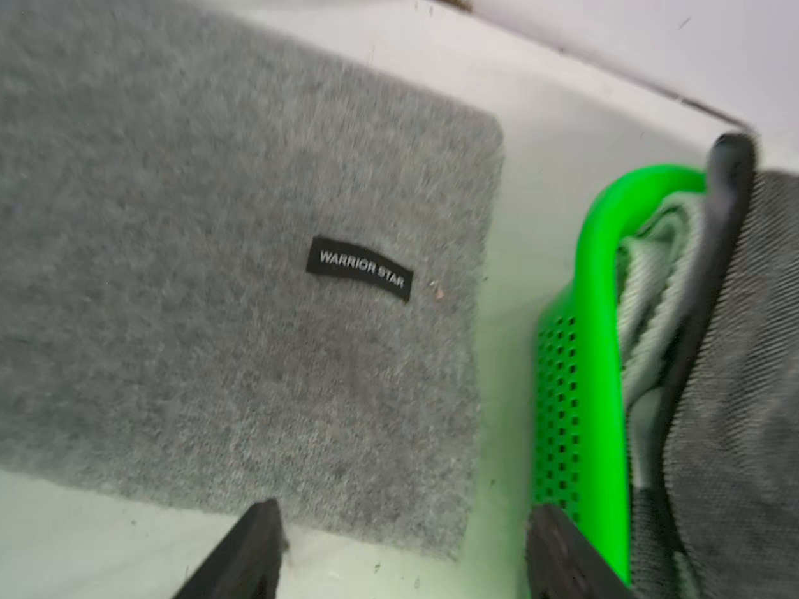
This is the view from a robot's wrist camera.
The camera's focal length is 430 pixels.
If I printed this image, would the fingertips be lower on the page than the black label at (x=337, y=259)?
Yes
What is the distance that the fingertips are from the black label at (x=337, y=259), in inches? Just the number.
5.0
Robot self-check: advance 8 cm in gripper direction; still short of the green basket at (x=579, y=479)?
No
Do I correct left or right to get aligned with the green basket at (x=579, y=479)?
right
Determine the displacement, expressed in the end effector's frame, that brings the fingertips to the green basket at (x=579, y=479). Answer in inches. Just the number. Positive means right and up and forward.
[2.6, -2.1, 2.2]
